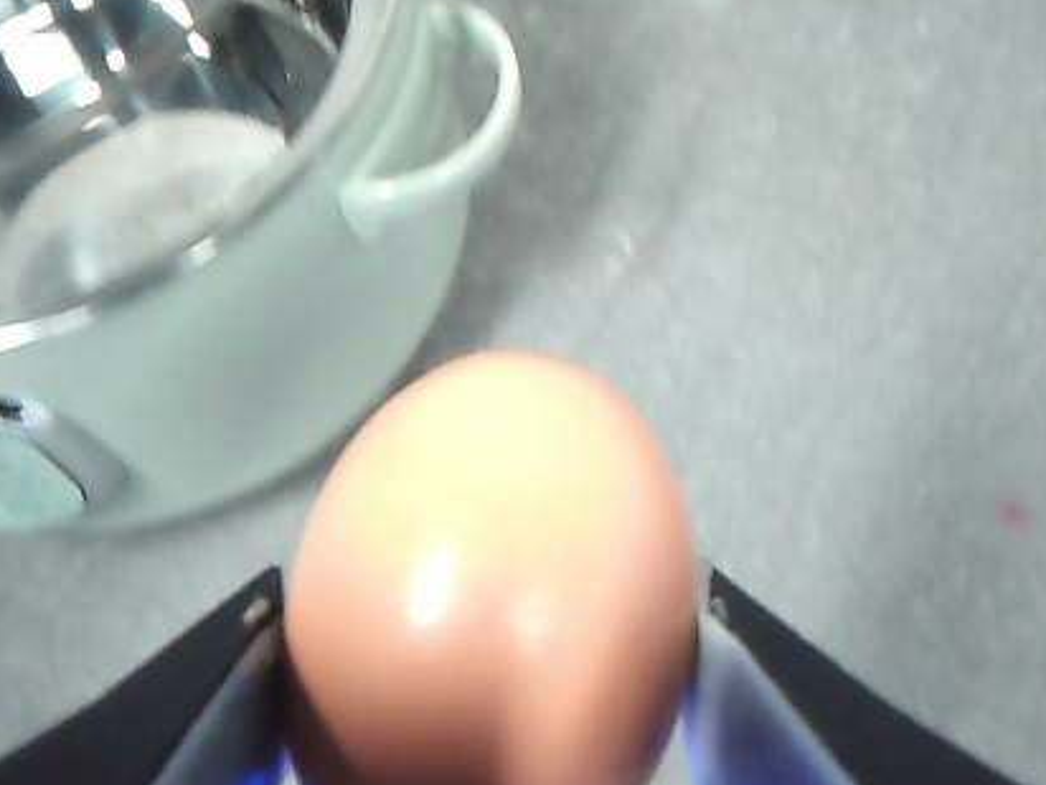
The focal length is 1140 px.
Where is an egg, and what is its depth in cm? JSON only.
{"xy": [493, 583], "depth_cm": 10.0}
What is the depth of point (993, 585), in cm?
35.8
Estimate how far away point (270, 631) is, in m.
0.113
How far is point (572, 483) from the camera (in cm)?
10.7
